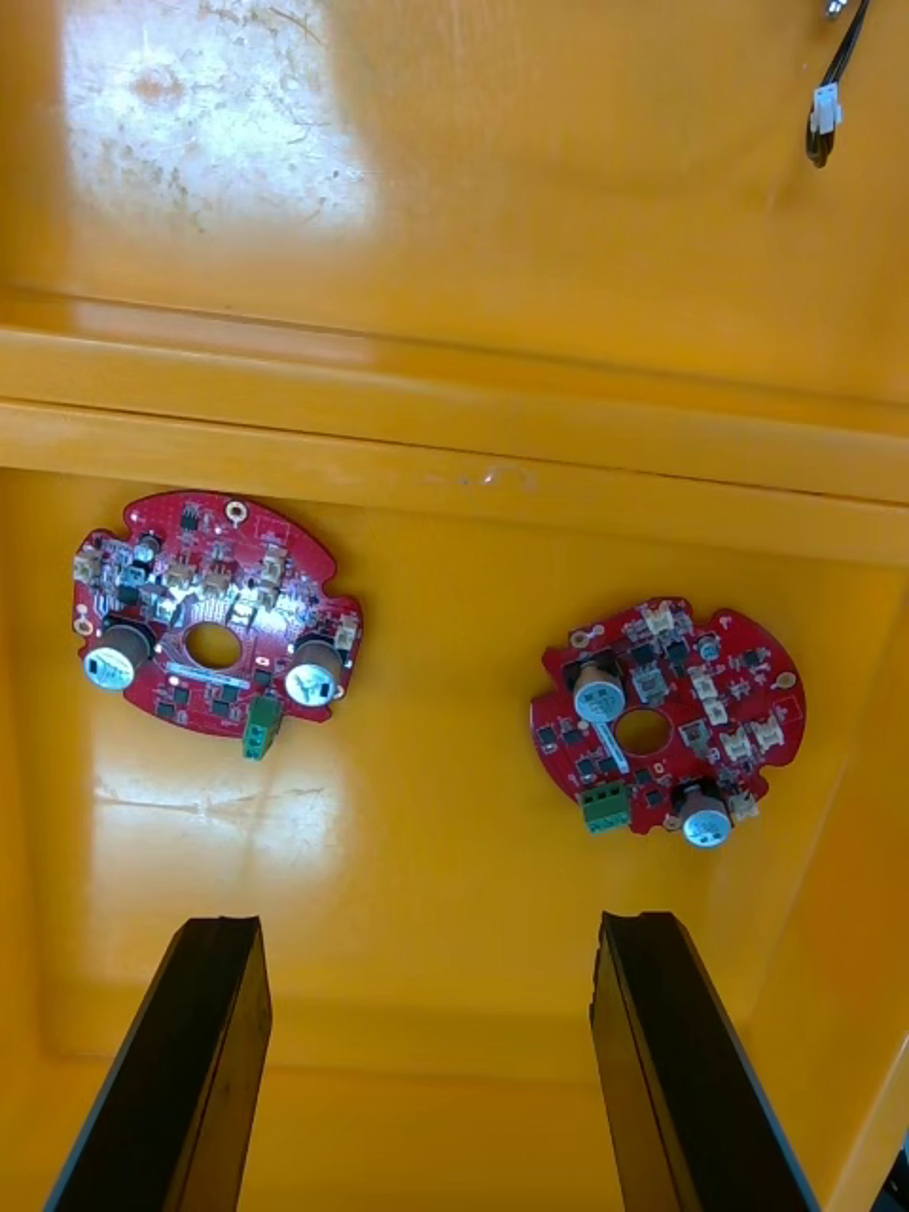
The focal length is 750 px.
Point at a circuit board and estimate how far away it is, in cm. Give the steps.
Position in the image: (724, 701)
Edges: (531, 715), (803, 715)
Apparent span = 803 - 531 = 272 px
Actual span ≈ 9.1 cm
Depth = focal length · actual span / apparent span = 750 · 9.1 / 272 = 25.1 cm
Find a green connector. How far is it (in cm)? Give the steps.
Position in the image: (264, 722)
Edges: (255, 758), (269, 697)
Apparent span = √((269 - 255)² + (758 - 697)²) = 63 px
Actual span ≈ 2.1 cm
Depth = focal length · actual span / apparent span = 750 · 2.1 / 63 = 25.0 cm
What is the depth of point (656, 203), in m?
0.209
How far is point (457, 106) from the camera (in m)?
0.200
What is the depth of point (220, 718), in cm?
25.8
